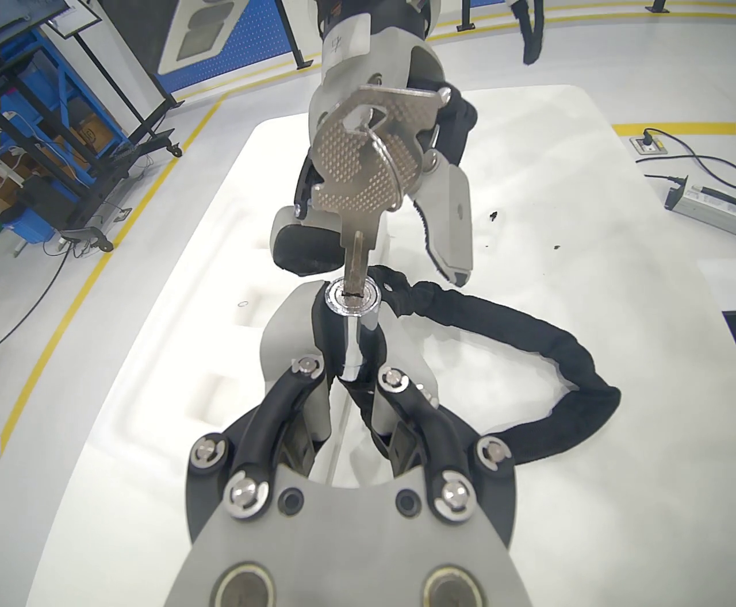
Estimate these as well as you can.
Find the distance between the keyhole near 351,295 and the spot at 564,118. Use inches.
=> Close to 19.7 inches.
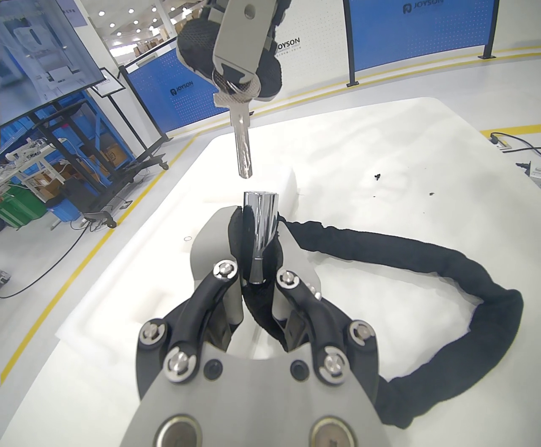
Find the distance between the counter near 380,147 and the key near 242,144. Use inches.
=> Close to 13.9 inches.
